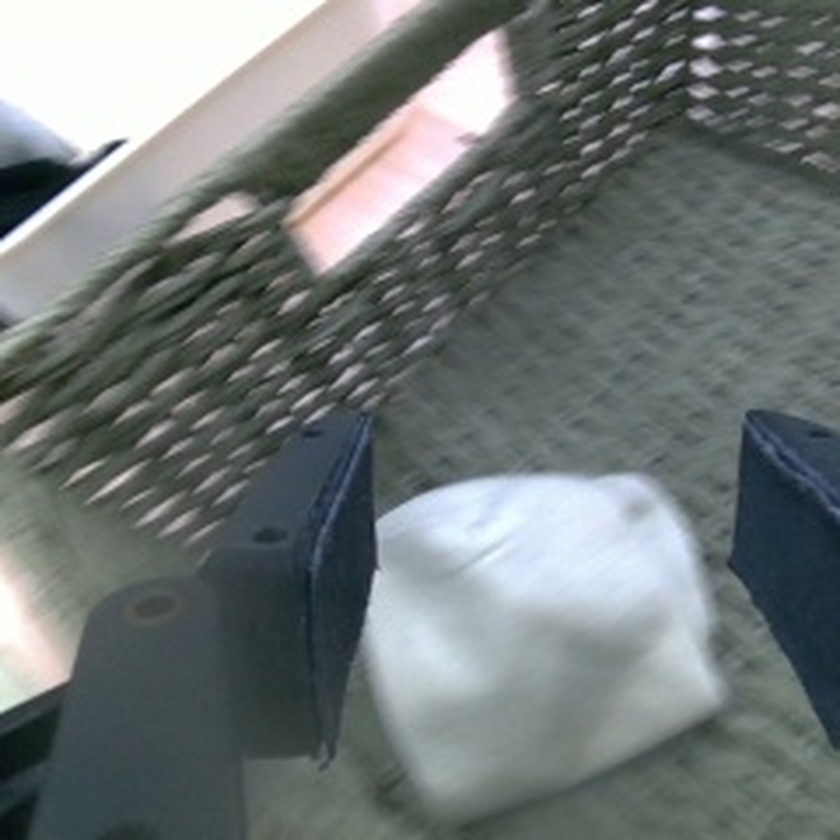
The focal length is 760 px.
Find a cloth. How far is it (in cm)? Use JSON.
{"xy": [537, 621], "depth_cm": 18.8}
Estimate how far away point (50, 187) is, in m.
0.259
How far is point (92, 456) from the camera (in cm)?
18.2
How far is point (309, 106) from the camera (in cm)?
17.4
